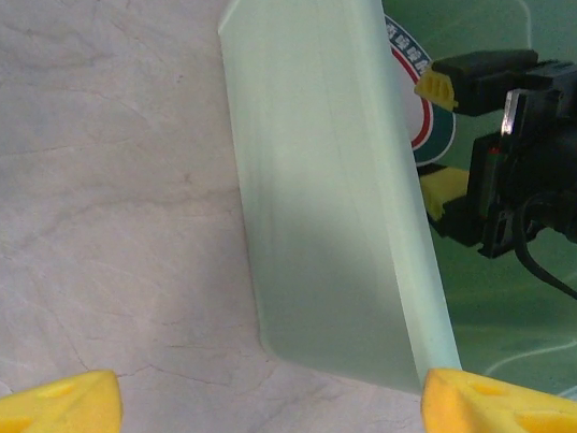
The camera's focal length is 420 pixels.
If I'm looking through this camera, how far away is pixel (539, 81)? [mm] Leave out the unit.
227
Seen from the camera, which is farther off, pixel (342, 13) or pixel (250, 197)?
pixel (250, 197)
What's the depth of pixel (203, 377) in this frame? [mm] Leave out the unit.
297
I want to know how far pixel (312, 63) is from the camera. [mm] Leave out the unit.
240
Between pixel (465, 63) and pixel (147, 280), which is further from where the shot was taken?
pixel (147, 280)
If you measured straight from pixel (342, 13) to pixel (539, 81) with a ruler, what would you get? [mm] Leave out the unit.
111
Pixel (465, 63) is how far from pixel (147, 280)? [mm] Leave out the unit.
246
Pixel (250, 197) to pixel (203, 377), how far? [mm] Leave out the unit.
139
